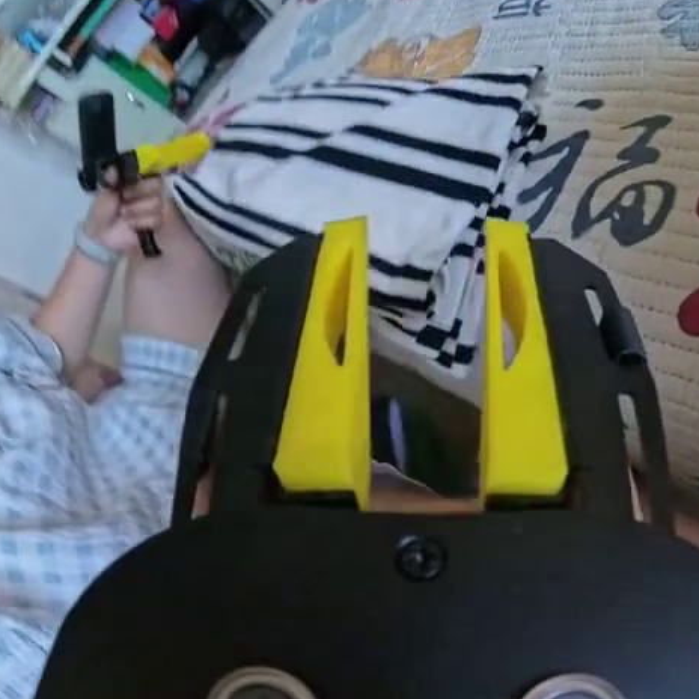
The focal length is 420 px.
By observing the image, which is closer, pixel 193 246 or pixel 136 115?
pixel 193 246

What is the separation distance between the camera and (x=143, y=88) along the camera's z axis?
5.713 ft

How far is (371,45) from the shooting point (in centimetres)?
36.5

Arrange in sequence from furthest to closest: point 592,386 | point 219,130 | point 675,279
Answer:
1. point 219,130
2. point 675,279
3. point 592,386

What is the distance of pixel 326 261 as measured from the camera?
10.0cm

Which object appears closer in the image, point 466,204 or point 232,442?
point 232,442

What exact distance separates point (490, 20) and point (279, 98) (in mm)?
257

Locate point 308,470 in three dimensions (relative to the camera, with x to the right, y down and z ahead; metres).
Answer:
(-0.007, 0.020, 0.070)

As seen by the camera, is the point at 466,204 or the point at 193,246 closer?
the point at 466,204

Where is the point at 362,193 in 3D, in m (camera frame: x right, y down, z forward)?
(0.007, -0.109, 0.287)

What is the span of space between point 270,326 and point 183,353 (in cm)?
49.3

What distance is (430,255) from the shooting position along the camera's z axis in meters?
0.24

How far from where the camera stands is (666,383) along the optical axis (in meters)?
0.16

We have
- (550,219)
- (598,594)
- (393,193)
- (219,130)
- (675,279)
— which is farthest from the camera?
(219,130)

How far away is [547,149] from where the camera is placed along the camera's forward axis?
211mm

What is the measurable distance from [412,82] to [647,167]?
21.4 centimetres

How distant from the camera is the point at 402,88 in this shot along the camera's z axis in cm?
29.7

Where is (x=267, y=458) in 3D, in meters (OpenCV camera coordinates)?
(-0.014, 0.019, 0.072)

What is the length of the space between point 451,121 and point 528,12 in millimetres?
128

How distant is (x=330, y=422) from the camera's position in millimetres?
75

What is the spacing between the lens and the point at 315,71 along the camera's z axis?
16.46 inches

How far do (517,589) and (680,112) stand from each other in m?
0.25

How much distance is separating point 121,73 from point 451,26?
209.7 cm
